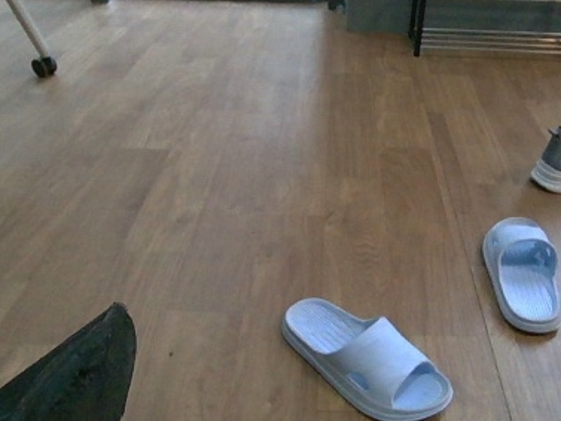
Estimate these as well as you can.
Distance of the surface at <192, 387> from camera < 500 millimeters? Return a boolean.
false
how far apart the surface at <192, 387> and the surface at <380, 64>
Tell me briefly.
Somewhere around 1188 millimeters.
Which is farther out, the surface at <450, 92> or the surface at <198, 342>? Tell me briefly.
Farther: the surface at <450, 92>
